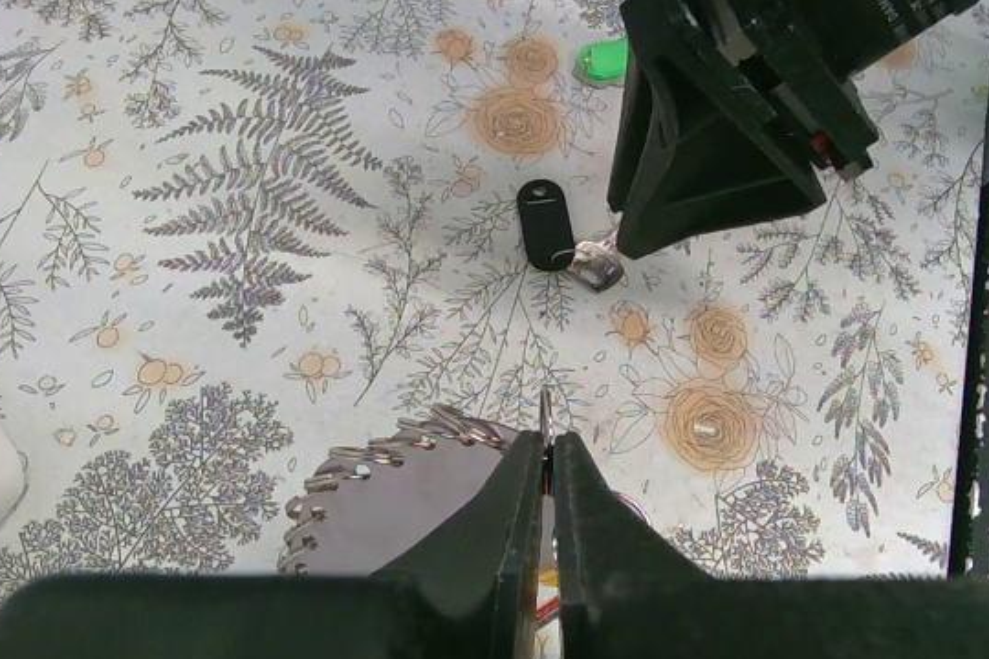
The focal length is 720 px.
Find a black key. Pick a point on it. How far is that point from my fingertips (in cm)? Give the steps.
Where the fingertips would meet: at (544, 446), depth ≈ 14.9 cm
Black key: at (548, 237), depth ≈ 31.3 cm
Ahead = object depth − fingertip depth = 31.3 − 14.9 = 16.4 cm
Right of the fingertips ≈ -0.3 cm
Down from the fingertips ≈ -7.1 cm
Straight-line distance = √(ahead² + right² + down²) = √(16.4² + (-0.3)² + (-7.1)²) = 17.9 cm
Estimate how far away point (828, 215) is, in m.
0.344
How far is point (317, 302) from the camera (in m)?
0.293
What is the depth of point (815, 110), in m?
0.198
